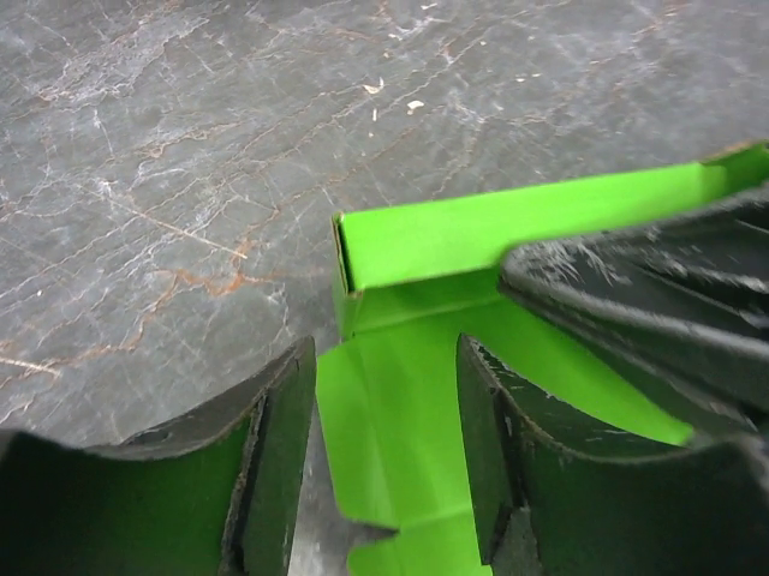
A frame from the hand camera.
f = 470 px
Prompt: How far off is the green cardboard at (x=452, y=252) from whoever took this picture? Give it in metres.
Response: 0.144 meters

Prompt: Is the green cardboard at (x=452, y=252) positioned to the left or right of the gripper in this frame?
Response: right

